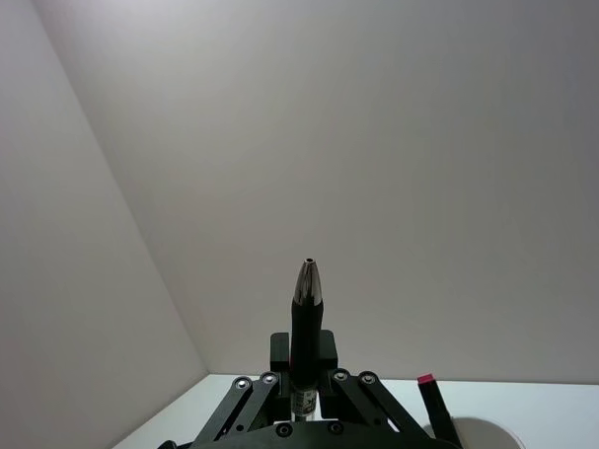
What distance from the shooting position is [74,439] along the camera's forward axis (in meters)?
0.680

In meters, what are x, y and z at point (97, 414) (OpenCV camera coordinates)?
(-0.381, 0.360, 0.716)

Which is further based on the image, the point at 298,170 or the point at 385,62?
the point at 298,170

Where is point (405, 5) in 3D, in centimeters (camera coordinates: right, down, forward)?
(10.8, -22.5, 40.0)

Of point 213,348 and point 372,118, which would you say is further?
point 213,348

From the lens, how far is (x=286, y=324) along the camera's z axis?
69.2cm

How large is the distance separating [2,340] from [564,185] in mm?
834

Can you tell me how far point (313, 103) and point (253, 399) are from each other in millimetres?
424

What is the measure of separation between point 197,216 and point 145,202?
0.546 ft

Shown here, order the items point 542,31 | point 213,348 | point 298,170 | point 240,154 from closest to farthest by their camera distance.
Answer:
point 542,31 → point 298,170 → point 240,154 → point 213,348

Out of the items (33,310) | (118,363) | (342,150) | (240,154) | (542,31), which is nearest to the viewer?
(542,31)

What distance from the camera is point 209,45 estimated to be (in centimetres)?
56.3

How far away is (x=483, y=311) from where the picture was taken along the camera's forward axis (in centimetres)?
47.9

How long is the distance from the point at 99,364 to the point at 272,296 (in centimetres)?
37.7

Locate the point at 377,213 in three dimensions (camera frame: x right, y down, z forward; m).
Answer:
(0.101, -0.014, 0.506)

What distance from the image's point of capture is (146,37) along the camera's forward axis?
2.073ft

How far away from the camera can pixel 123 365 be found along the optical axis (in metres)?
0.770

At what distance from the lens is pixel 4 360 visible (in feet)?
2.070

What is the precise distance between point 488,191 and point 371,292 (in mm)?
215

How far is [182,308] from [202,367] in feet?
0.502

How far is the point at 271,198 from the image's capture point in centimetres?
59.9

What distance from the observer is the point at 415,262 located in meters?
0.505

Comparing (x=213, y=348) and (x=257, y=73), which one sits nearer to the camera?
(x=257, y=73)
